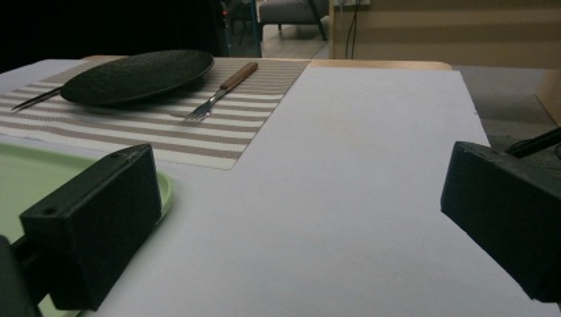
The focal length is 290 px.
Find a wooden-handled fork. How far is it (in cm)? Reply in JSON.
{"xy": [218, 93], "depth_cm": 37.1}
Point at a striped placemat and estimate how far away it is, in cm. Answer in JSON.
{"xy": [199, 141], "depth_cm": 28.5}
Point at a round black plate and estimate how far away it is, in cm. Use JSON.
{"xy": [136, 75], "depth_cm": 44.4}
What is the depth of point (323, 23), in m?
3.32
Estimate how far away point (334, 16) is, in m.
1.43
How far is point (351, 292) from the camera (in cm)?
14.8
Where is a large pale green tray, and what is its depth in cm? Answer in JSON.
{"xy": [20, 175], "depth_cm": 25.8}
